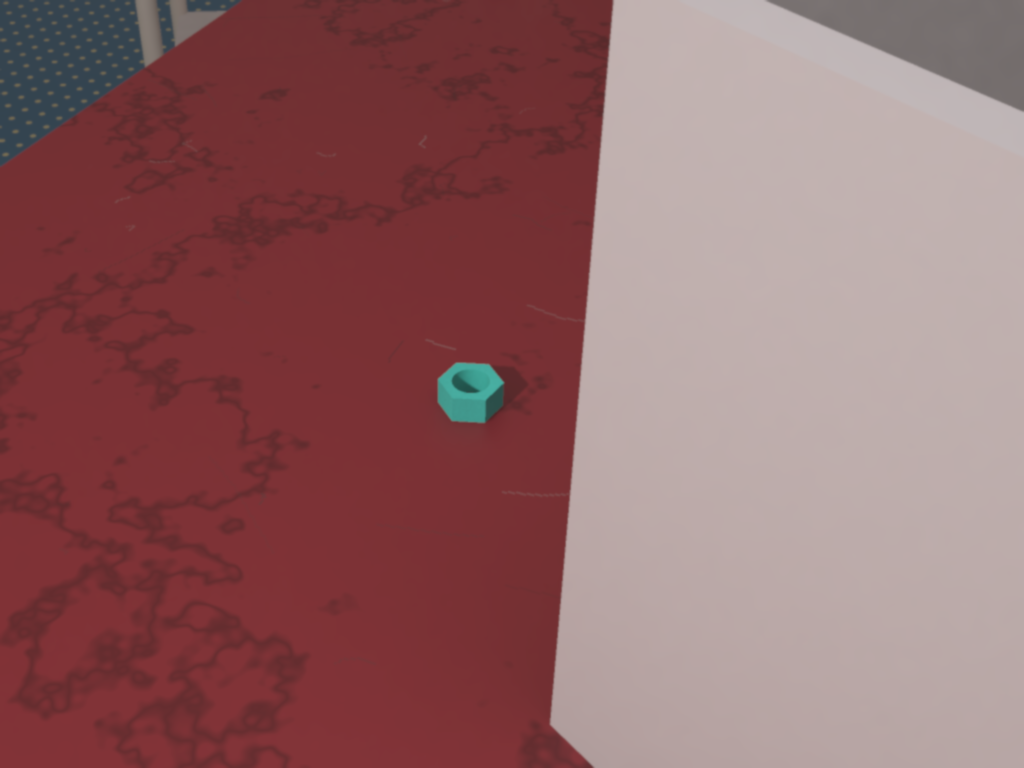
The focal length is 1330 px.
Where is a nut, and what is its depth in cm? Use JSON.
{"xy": [470, 392], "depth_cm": 38.2}
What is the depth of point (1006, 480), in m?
0.168
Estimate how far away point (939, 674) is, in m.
0.191
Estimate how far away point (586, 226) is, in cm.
45.4
